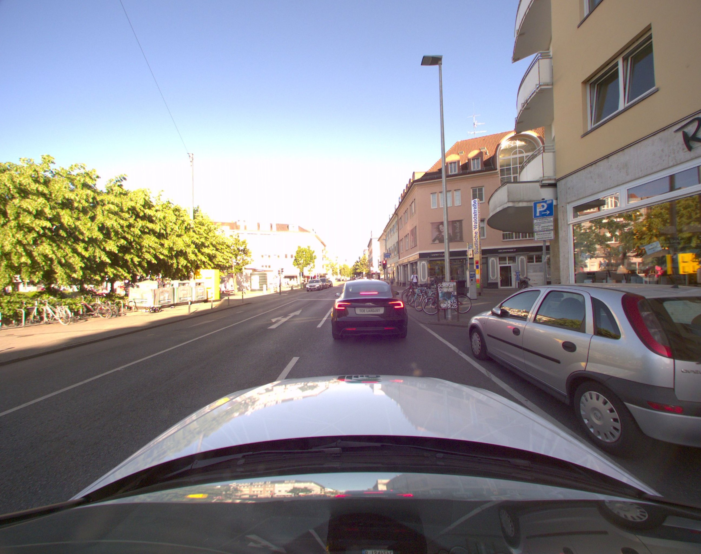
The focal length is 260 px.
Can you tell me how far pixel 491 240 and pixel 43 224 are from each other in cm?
2887

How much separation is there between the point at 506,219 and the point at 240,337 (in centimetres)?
1100

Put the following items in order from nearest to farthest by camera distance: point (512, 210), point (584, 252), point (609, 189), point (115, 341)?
point (609, 189)
point (115, 341)
point (584, 252)
point (512, 210)

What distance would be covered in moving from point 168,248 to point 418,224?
2161cm

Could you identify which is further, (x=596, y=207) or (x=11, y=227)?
(x=11, y=227)

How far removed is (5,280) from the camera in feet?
33.2

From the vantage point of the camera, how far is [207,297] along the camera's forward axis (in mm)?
19445

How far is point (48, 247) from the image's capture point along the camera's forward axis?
10.1m

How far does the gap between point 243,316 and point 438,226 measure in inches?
842

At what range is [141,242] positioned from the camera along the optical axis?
14.3 m

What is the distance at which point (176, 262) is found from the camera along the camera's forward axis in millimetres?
16849

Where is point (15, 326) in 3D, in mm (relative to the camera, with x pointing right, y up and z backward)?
(-12622, -1872, -9726)

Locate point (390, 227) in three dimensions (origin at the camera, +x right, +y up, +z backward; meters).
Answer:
(6.45, 8.72, -48.78)

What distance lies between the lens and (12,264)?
9646mm

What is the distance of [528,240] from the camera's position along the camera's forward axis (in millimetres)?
23876

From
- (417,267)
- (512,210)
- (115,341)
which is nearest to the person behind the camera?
(115,341)

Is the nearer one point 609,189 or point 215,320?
point 609,189

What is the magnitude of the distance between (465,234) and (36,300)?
28315 mm

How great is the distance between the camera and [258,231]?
79.9 meters

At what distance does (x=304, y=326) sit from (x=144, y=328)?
20.5ft

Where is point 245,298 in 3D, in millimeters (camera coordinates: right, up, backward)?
(-9646, -2033, -23108)

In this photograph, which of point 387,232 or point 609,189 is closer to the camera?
point 609,189

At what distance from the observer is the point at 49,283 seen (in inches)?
464
